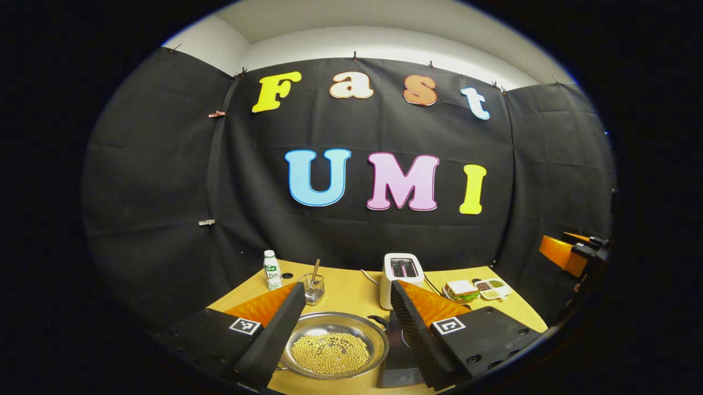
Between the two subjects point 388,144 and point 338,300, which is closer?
point 338,300

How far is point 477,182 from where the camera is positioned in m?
0.831

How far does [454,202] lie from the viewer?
2.789 ft

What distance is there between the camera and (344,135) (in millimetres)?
876

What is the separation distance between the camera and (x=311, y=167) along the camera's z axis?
2.938 feet

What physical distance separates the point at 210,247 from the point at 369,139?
1.184 metres

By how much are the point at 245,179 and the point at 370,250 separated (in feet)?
2.770

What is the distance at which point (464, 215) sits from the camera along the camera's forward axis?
850 millimetres

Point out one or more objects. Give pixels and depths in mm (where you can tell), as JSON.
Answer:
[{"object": "toaster", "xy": [401, 272], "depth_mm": 536}, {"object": "bottle", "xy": [272, 270], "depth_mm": 571}, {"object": "pot", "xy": [335, 345]}, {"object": "sandwich", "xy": [462, 290], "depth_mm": 494}, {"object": "wire holder", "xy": [314, 288]}]

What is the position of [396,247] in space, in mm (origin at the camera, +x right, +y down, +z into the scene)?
(238, 294, 888)

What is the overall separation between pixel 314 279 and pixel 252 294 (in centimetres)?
27.5

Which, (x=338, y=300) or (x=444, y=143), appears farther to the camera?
(x=444, y=143)

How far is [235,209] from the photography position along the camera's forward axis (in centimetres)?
92.7

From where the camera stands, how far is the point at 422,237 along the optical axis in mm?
875

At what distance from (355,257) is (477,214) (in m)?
0.748

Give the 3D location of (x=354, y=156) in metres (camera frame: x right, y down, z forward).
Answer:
(0.016, -0.232, 0.879)

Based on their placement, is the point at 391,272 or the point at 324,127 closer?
the point at 391,272

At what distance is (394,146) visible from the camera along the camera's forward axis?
85.9 centimetres
